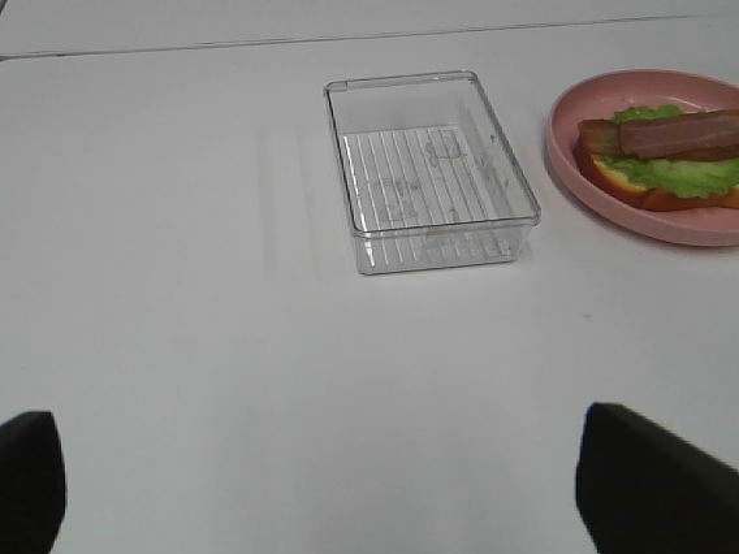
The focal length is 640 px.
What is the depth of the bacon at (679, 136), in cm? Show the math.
Real size ≈ 3.0 cm
Edges: (677, 116), (681, 152)
Apparent size = √((681 − 677)² + (152 − 116)²) = 36 px
Depth = focal length × real size / apparent size = 640 × 3.0 / 36 = 53.3 cm
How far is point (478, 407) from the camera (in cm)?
40.4
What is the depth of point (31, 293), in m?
0.469
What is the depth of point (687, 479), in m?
0.091
